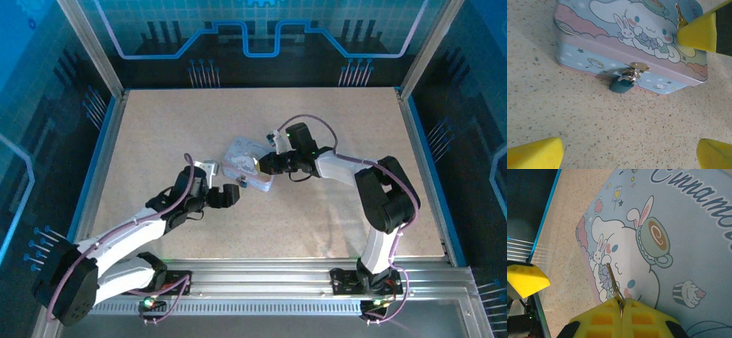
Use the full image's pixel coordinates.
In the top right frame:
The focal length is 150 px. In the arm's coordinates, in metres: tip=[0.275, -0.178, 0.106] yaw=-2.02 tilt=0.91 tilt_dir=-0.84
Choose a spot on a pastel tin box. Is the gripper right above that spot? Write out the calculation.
Pastel tin box: pixel (601, 41)
Spot straight below the gripper: (593, 144)
Error right in the image ≈ -0.020 m (measured parallel to the ground, though from here the point appears right of the landing spot)
Error up in the image ≈ 0.083 m
Image right, in the arm's axes = (cos(yaw), sin(yaw)) = (cos(-2.02), sin(-2.02)) = (-0.434, -0.901)
Image up, in the arm's axes = (-sin(yaw), cos(yaw)) = (0.901, -0.434)
Move = error right × image right + error up × image up = -0.020 × (-0.434, -0.901) + 0.083 × (0.901, -0.434) = (0.083, -0.018) m
New position = tip + move = (0.275, -0.178) + (0.083, -0.018) = (0.358, -0.196) m
Distance to move = √(0.083² + (-0.018)²) = 0.085 m
Lined up (within 0.02 m)? 0.085 ≥ 0.02, so no
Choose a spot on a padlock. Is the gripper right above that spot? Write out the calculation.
Padlock: pixel (620, 85)
Spot straight below the gripper: (593, 144)
Error right in the image ≈ 0.020 m
Error up in the image ≈ 0.067 m
Image right, in the arm's axes = (cos(yaw), sin(yaw)) = (cos(-2.02), sin(-2.02)) = (-0.434, -0.901)
Image up, in the arm's axes = (-sin(yaw), cos(yaw)) = (0.901, -0.434)
Move = error right × image right + error up × image up = 0.020 × (-0.434, -0.901) + 0.067 × (0.901, -0.434) = (0.052, -0.047) m
New position = tip + move = (0.275, -0.178) + (0.052, -0.047) = (0.327, -0.225) m
Distance to move = √(0.052² + (-0.047)²) = 0.070 m
Lined up (within 0.02 m)? 0.070 ≥ 0.02, so no
